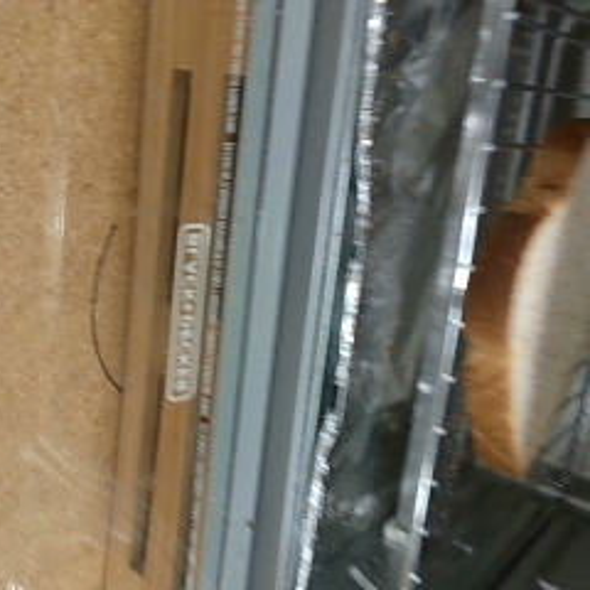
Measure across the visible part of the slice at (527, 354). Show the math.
Actual size ≈ 10.7 cm
Edges: (527, 178), (527, 473)
Size in the image = 473 − 178 = 295 px
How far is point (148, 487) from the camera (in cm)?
32.0
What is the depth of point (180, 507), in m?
0.31
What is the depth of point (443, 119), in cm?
33.2
